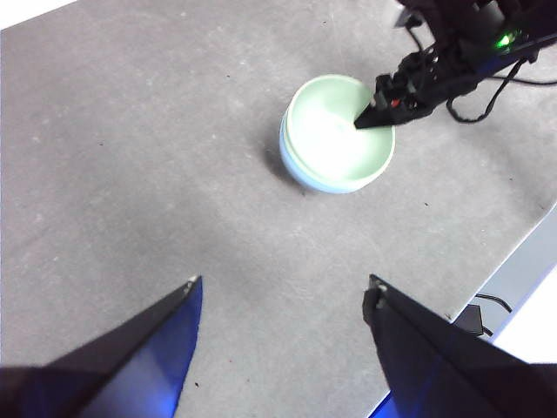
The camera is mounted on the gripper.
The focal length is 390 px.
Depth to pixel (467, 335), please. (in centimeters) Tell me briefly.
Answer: Pixel (467, 335) lies at roughly 9.0 cm from the camera.
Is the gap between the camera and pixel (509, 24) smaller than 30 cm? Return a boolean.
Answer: False
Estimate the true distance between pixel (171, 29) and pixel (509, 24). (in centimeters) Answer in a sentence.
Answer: The segment joining pixel (171, 29) and pixel (509, 24) has a length of 54.3 cm.
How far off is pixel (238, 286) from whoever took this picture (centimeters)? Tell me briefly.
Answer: Pixel (238, 286) is at a depth of 49.9 cm.
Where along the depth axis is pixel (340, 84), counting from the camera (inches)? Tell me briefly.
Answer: Pixel (340, 84) appears at a camera distance of 20.4 in.
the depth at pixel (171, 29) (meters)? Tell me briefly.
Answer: Pixel (171, 29) sits 0.693 m from the camera.
